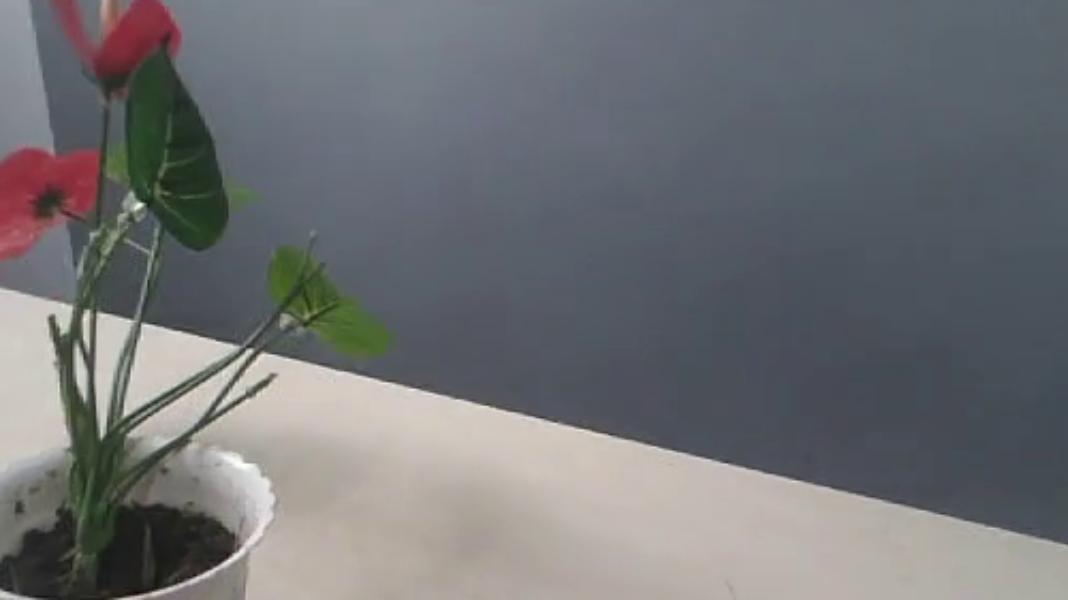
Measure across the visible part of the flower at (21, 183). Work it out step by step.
Real size: about 4.1 cm
Endpoints: (6, 158), (46, 227)
Size in pixels = sqrt((46 - 6)^2 + (227 - 158)^2) = 80 px
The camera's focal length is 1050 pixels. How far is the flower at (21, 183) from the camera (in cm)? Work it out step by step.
Distance = focal length * real size / size in pixels = 1050 * 4.1 / 80 = 53.8 cm
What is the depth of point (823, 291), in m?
0.837
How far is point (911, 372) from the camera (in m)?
0.833
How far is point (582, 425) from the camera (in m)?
0.979
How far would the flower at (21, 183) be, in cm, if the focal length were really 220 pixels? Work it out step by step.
Distance = focal length * real size / size in pixels = 220 * 4.1 / 80 = 11.3 cm
